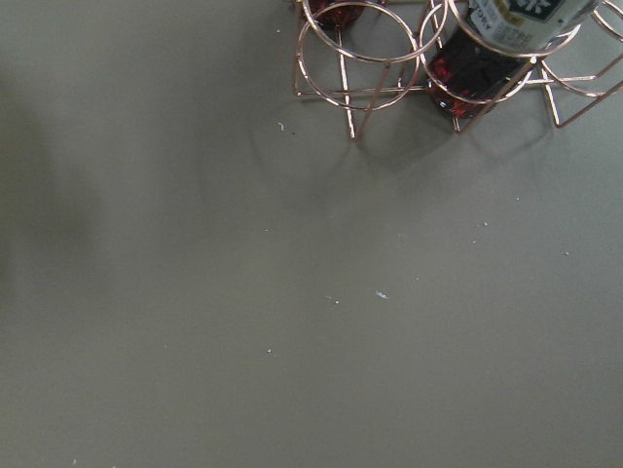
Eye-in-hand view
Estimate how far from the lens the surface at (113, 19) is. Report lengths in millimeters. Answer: 375 millimeters or so.
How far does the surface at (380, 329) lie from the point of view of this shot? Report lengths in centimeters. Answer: Around 34.3 centimeters.
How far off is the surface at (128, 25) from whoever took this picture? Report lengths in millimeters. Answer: Its depth is about 375 millimeters.
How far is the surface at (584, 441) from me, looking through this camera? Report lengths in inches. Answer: The depth is 13.3 inches.
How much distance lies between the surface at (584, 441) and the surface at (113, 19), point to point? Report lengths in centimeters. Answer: About 50.0 centimeters, straight-line.
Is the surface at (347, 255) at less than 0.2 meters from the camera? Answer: no
